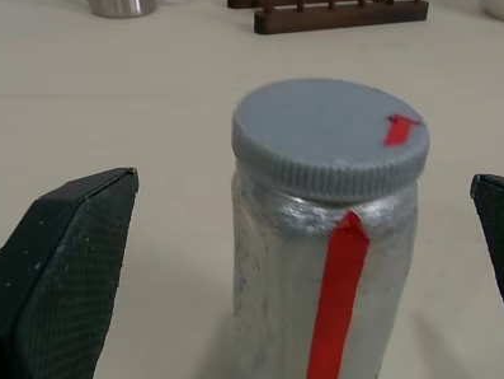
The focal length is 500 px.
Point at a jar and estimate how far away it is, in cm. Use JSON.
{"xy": [329, 151], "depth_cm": 10.6}
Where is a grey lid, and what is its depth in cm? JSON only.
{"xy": [310, 135], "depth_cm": 11.1}
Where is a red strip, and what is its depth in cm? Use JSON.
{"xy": [349, 243], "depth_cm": 10.9}
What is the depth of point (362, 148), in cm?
10.7
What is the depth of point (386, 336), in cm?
13.9
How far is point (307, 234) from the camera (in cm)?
10.8
